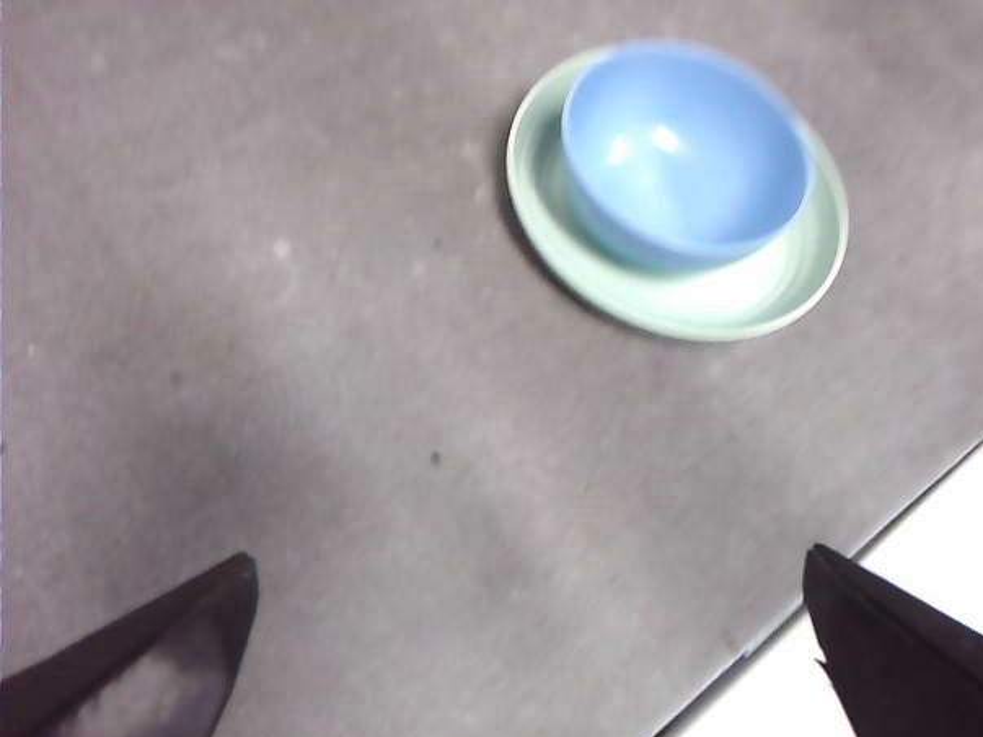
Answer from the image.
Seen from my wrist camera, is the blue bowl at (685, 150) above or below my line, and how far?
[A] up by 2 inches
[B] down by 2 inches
[A] up by 2 inches

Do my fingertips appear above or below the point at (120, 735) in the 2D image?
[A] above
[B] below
[A] above

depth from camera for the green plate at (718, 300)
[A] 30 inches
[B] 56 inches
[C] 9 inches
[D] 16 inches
[D] 16 inches

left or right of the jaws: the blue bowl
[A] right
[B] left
[A] right

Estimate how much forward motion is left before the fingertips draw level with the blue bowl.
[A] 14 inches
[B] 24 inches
[A] 14 inches

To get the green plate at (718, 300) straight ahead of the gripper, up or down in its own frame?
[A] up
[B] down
[B] down

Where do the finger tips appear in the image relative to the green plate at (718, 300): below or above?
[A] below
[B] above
[A] below

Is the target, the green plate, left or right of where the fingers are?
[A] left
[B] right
[B] right

